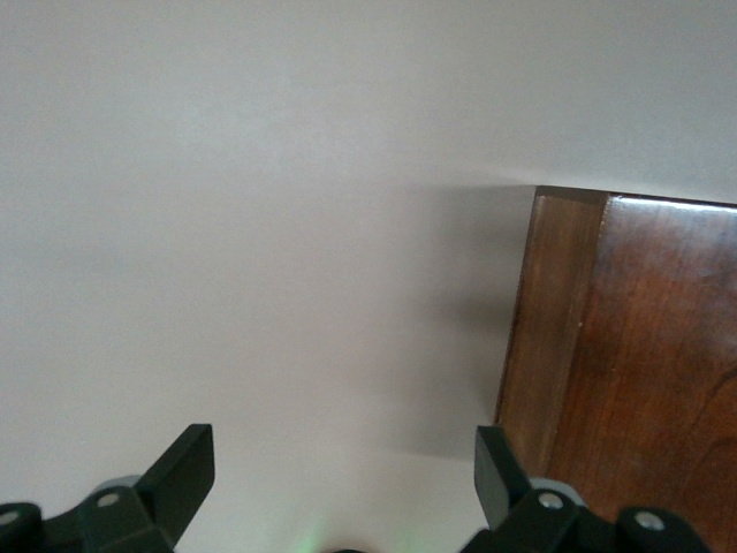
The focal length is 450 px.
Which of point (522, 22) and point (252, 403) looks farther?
point (252, 403)

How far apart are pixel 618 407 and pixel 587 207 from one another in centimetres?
18.2

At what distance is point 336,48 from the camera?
547 millimetres

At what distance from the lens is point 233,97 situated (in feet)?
1.869

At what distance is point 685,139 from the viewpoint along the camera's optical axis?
53.8 cm

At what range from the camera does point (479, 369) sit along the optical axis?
2.050 feet

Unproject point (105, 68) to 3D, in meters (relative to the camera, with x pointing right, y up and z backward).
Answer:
(-0.346, 0.276, -0.574)

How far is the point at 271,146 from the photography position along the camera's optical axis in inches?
22.85

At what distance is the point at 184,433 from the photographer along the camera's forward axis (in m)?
0.145

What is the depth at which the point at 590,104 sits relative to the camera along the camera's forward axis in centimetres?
53.8

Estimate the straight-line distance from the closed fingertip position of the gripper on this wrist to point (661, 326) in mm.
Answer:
339

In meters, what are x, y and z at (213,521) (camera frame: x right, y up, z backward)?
(-0.258, -0.390, -0.720)

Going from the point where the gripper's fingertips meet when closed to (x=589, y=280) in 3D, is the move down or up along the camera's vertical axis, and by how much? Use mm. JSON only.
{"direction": "up", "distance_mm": 63}

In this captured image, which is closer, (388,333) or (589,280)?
(589,280)

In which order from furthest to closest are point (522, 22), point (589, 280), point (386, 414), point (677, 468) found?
point (386, 414) → point (522, 22) → point (677, 468) → point (589, 280)

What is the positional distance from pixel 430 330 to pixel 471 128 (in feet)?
0.883

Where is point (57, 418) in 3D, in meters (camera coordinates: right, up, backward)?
(-0.499, -0.217, -0.699)

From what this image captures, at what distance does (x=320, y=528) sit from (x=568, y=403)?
489mm

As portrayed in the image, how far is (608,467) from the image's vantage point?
1.359 feet

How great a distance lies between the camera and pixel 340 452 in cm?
67.3

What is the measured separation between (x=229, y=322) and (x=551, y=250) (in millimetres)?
438

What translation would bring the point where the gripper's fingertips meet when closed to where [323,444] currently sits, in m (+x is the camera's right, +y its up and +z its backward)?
(-0.064, -0.183, -0.508)

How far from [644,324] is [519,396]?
195 mm

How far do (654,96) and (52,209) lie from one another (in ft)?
2.636

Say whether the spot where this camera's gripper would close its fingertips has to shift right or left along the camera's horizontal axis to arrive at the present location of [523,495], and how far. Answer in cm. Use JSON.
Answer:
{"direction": "right", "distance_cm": 5.0}

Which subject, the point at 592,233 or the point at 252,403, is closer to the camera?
the point at 592,233

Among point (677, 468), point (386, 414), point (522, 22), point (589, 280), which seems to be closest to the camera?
point (589, 280)
